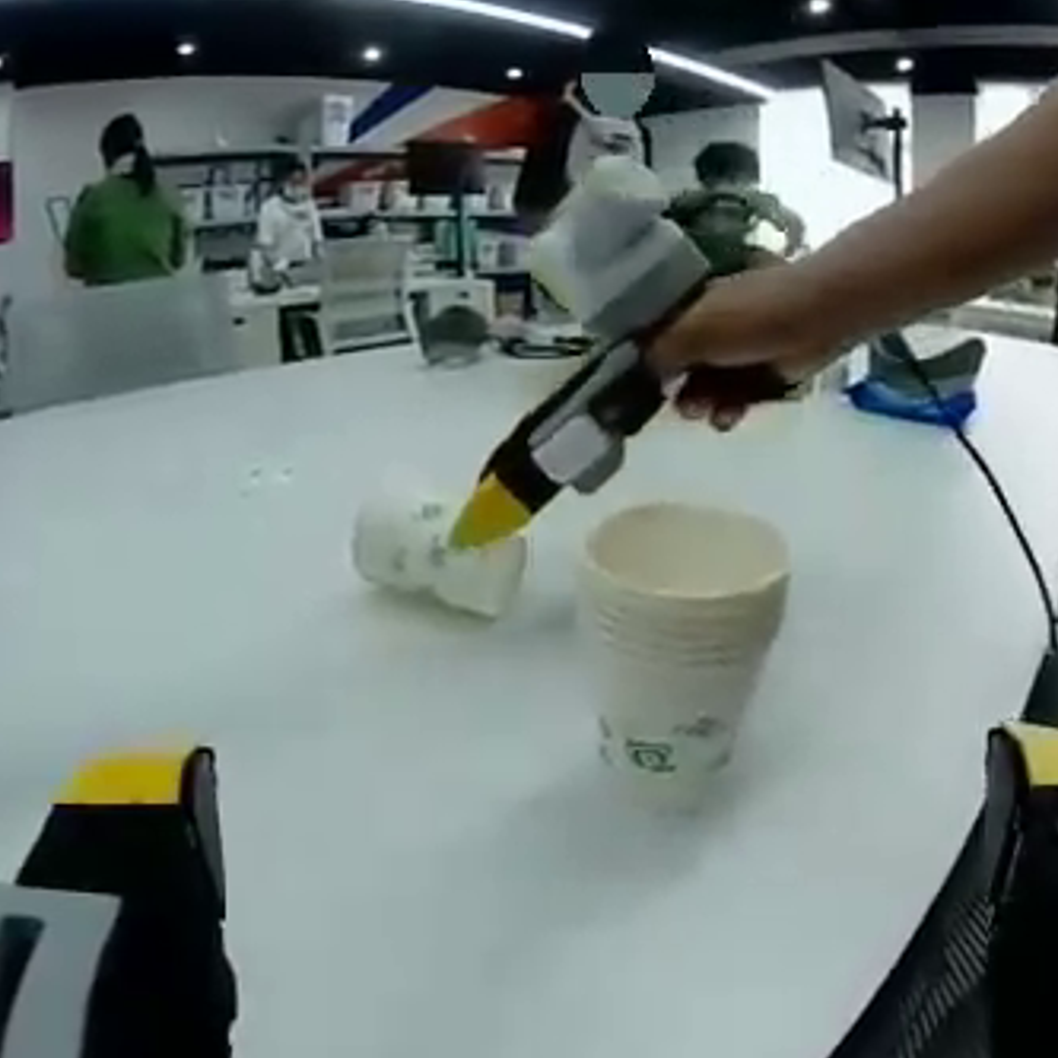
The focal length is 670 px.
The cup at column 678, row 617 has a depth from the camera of 20 cm.
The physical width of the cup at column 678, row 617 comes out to 6 cm.
